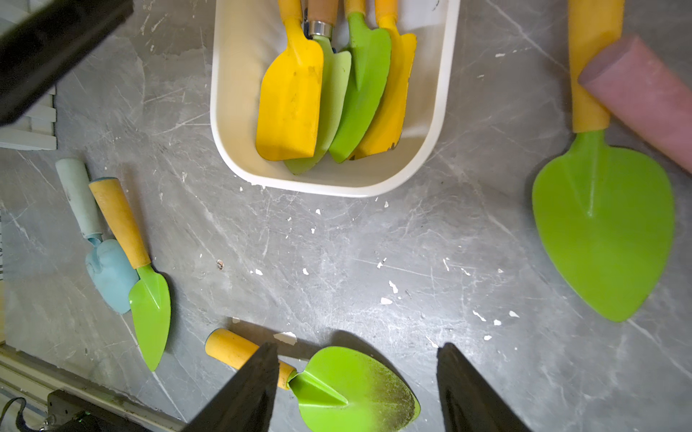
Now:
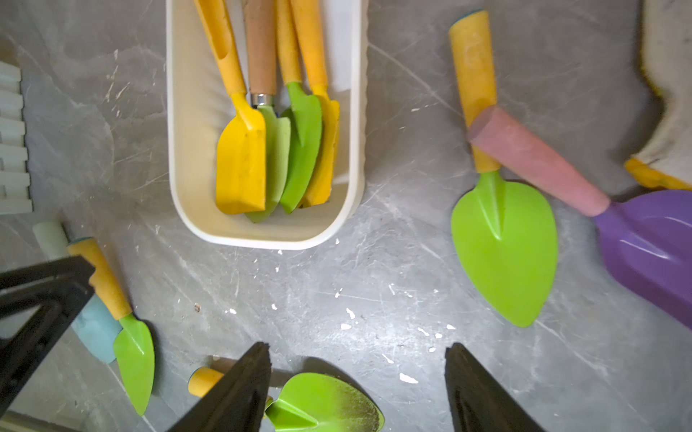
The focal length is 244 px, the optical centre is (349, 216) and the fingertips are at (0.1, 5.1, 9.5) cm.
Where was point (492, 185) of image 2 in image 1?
[594, 148]
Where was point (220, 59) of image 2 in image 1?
out of view
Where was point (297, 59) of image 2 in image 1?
out of view
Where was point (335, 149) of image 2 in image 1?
[404, 93]
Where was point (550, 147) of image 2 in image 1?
out of view
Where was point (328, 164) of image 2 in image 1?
[392, 110]
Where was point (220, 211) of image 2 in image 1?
[259, 155]
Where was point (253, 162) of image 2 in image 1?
[301, 104]
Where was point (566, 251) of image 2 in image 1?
[678, 238]
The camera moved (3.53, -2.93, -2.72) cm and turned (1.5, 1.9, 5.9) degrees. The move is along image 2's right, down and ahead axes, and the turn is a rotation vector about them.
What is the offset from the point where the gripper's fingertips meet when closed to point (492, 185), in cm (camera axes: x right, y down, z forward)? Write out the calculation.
In image 1: (594, 148)
Lens distortion: small
Without the rotation = (594, 148) rotated by (-1.5, -1.9, -5.9) degrees = (569, 133)
Parallax in x = 569 - 492 = 77 px
Pixels from centre = 569 - 349 = 220 px
Depth = (focal length * move right - pixels from centre * move ahead) / parallax = (244 * 3.53 - 220 * (-2.72)) / 77 = (861.32 - (-598.4)) / 77 = 1459.72 / 77 = 19.0 cm
Right of the camera = (x - centre x) * depth / focal length = (492 - 349) * 19.0 / 244 = 11.1 cm
Down from the camera = (y - centre y) * depth / focal length = (185 - 216) * 19.0 / 244 = -2.4 cm
From the fingertips = (right, down, depth) - fingertips = (11.1, -2.4, 19.0) - (0.1, 5.1, 9.5) = (11.0, -7.5, 9.5) cm
Between the fingers? no
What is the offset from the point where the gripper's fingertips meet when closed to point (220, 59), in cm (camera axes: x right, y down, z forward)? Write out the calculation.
In image 1: out of view, so can't triangulate
Estimated depth ~ 20.7 cm
Right of the camera ~ -11.0 cm
Down from the camera ~ -12.6 cm
From the fingertips = (right, down, depth) - fingertips = (-11.0, -12.6, 20.7) - (0.1, 5.1, 9.5) = (-11.1, -17.7, 11.2) cm
Between the fingers? no
